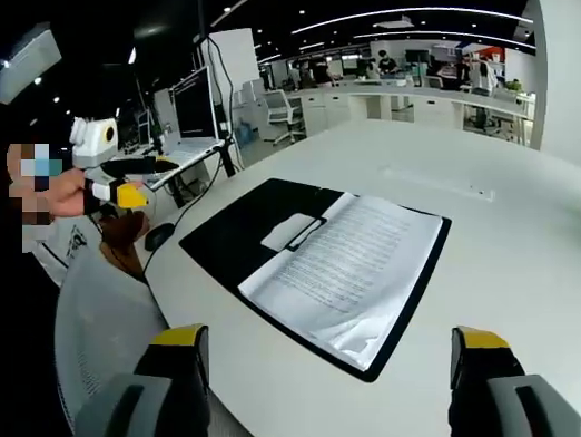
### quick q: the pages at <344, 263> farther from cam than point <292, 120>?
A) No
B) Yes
A

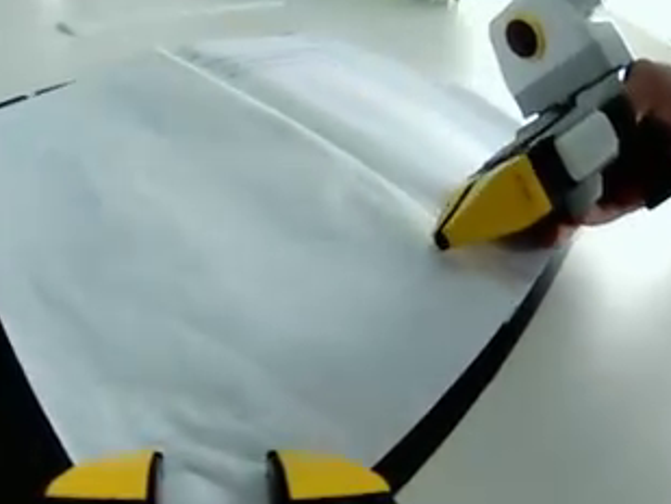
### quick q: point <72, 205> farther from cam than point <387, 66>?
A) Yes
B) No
B

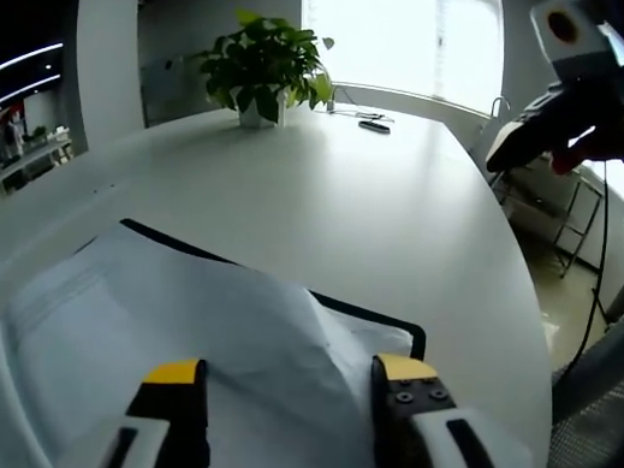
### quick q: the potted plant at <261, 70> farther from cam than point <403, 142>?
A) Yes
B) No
B

